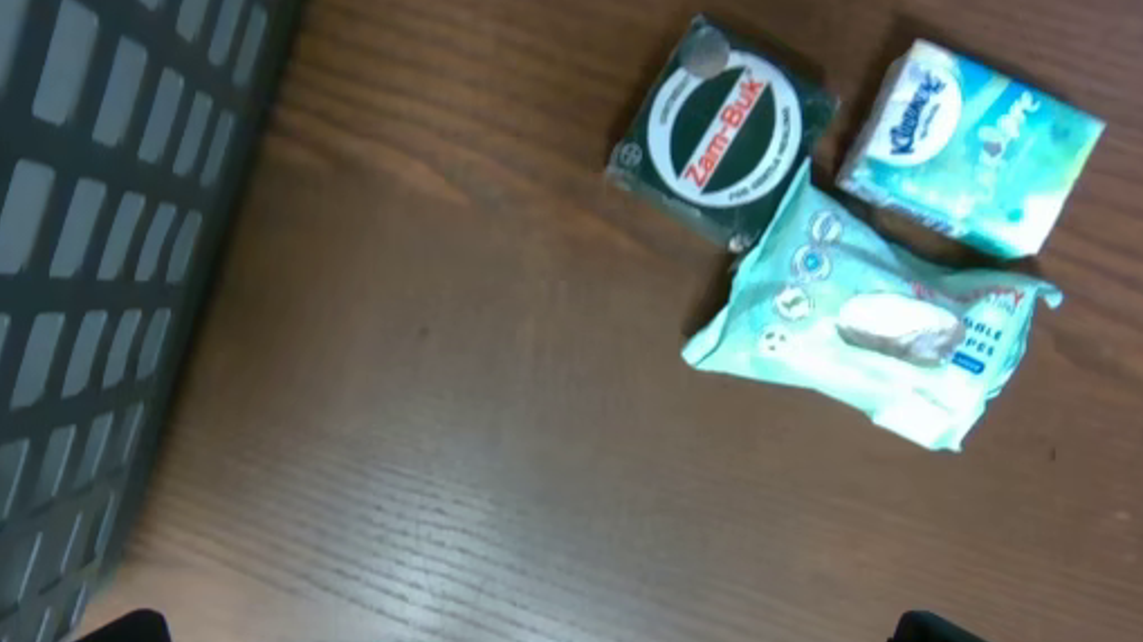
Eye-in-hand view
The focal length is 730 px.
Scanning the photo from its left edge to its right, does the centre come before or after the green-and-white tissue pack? Before
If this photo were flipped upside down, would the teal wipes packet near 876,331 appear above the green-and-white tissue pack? Yes
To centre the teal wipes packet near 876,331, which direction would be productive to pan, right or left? Right
